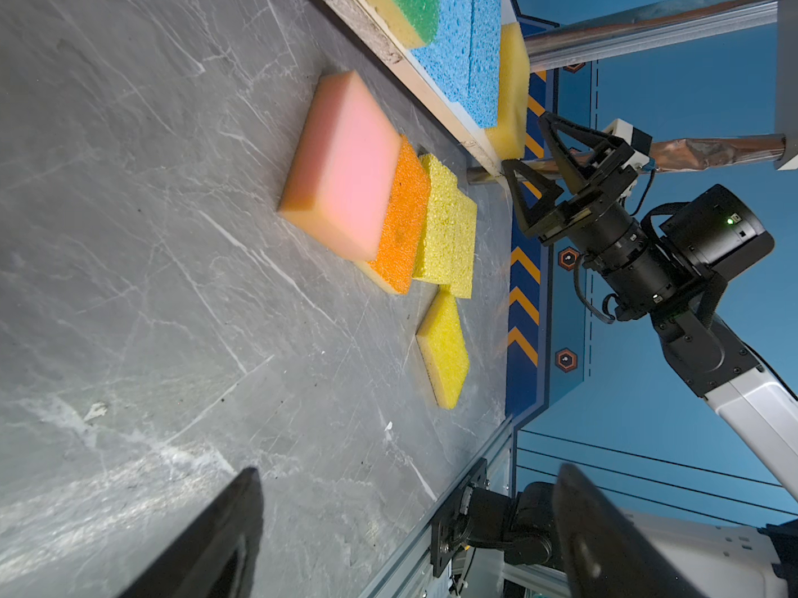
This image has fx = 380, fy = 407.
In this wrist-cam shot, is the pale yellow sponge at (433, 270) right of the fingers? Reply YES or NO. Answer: YES
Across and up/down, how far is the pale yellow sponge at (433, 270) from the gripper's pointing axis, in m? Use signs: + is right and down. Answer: [0.029, 0.089]
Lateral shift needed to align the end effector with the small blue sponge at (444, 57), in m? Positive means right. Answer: 0.027
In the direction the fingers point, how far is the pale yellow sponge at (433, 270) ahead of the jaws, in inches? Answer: 11.7
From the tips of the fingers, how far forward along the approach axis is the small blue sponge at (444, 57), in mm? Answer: 224
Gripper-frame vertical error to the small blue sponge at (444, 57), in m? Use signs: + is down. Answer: -0.095
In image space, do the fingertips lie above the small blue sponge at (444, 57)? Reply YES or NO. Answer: NO
